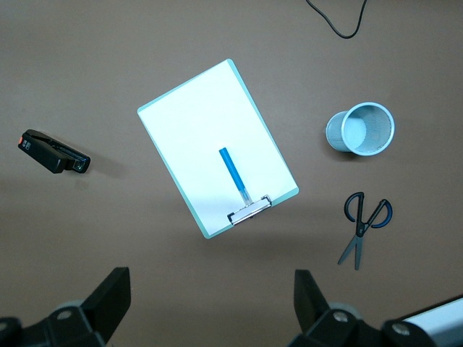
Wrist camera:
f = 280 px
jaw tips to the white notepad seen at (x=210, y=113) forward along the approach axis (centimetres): 42.7
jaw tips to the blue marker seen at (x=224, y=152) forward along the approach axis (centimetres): 41.1
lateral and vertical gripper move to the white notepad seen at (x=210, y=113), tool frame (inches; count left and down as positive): [1.3, -5.4]
